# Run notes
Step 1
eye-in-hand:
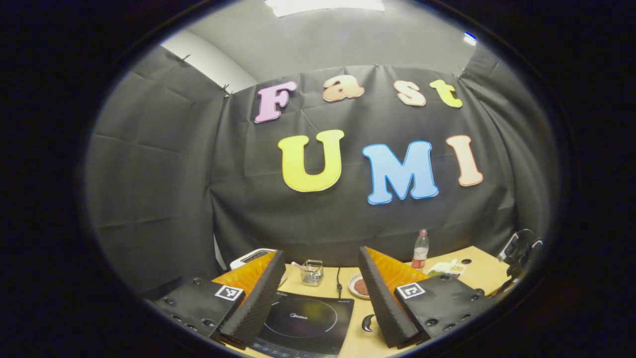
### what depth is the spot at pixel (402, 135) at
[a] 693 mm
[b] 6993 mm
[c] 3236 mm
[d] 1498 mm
a

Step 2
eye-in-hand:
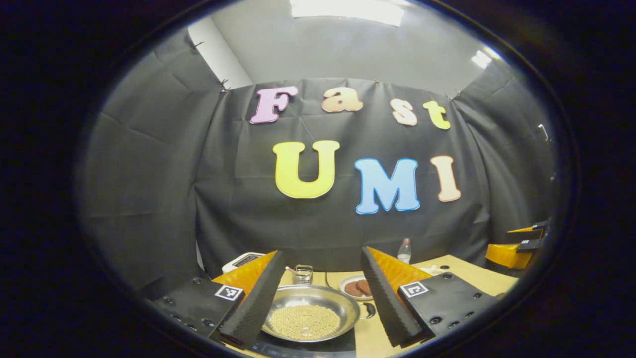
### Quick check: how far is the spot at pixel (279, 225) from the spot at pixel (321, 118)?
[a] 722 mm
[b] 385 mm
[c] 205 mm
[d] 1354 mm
a

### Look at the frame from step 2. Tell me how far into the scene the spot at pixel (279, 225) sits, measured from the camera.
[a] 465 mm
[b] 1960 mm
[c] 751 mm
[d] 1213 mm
c

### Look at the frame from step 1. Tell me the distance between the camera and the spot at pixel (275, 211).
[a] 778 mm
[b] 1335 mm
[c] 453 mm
a

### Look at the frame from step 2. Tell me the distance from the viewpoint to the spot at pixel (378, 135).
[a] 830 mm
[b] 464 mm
a

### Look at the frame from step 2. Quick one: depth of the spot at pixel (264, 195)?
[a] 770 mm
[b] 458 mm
a

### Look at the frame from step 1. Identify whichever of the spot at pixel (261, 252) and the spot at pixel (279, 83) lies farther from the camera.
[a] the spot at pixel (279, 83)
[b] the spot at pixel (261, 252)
a

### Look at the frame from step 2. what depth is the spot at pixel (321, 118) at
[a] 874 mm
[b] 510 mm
a

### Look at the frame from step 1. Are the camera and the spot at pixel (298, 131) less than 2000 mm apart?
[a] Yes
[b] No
a

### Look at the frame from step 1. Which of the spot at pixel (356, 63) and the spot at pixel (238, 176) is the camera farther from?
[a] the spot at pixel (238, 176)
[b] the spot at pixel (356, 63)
b

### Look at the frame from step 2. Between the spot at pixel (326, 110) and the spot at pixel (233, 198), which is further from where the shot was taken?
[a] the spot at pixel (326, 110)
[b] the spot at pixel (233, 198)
a

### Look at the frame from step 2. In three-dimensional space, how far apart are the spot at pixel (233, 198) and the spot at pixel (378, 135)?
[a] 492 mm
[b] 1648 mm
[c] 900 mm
c

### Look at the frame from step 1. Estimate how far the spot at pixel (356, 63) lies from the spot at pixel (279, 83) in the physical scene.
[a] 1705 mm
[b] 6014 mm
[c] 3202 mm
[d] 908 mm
a

